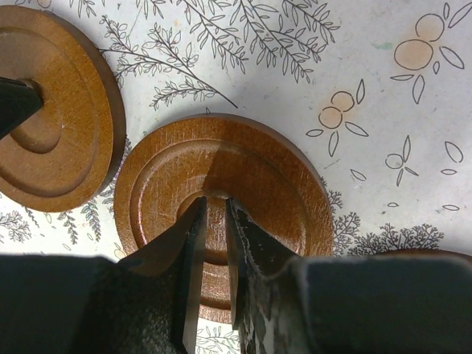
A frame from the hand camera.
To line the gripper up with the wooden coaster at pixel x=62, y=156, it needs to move 8.3 cm to the left.
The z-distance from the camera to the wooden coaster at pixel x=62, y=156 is 16.9 cm.
